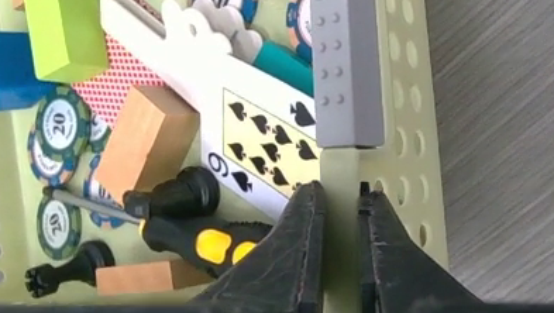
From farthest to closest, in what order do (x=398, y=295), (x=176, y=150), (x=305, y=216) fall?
1. (x=176, y=150)
2. (x=305, y=216)
3. (x=398, y=295)

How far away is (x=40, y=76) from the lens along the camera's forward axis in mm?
297

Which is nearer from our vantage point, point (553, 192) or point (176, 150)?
point (553, 192)

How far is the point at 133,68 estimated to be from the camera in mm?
288

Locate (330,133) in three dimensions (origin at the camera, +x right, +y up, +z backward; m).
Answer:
(0.012, 0.005, -0.136)

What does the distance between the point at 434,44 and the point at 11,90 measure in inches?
7.95

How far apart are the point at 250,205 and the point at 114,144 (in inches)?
2.66

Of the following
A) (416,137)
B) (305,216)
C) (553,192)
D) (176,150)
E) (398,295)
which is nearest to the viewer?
(398,295)

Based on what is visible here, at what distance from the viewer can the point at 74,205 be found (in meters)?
0.314

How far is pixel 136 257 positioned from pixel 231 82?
10.5cm

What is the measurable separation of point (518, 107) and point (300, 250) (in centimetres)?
15.3

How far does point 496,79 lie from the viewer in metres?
0.226

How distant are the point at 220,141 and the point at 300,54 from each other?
47mm

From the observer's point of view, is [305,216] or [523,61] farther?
[523,61]

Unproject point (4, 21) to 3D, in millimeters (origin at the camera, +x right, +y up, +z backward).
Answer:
(-146, 73, -348)

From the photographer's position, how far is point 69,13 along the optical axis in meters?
0.289

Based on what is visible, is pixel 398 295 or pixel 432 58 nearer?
pixel 398 295

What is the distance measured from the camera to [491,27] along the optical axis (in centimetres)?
22.6

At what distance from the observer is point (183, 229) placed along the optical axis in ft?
0.816

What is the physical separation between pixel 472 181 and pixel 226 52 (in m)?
0.109

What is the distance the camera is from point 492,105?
0.748ft

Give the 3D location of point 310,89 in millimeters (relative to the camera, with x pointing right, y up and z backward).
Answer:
(13, 25, -229)

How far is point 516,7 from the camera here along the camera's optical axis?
0.722 feet
